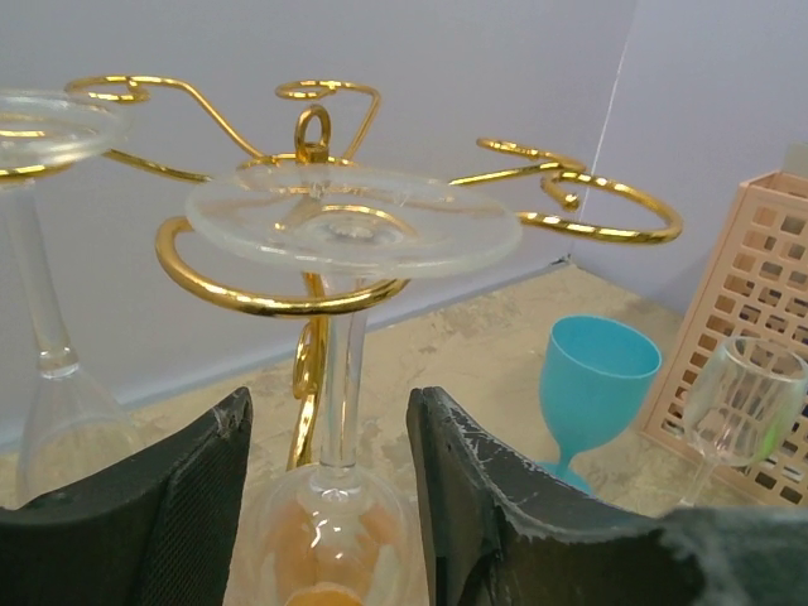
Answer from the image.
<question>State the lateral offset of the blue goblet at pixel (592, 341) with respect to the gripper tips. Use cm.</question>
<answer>19.0 centimeters to the right</answer>
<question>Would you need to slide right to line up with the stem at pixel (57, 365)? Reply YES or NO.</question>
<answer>NO</answer>
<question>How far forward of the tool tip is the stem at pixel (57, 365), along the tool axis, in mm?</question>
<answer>29 millimeters</answer>
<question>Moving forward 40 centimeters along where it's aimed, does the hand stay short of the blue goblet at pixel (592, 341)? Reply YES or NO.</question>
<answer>NO</answer>
